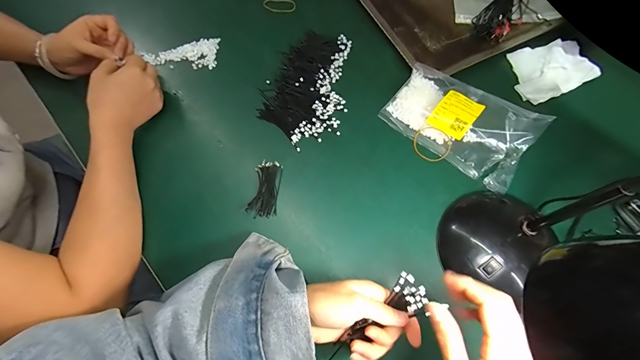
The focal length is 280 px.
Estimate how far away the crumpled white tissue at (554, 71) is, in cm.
41.6
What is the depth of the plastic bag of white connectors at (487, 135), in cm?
37.6
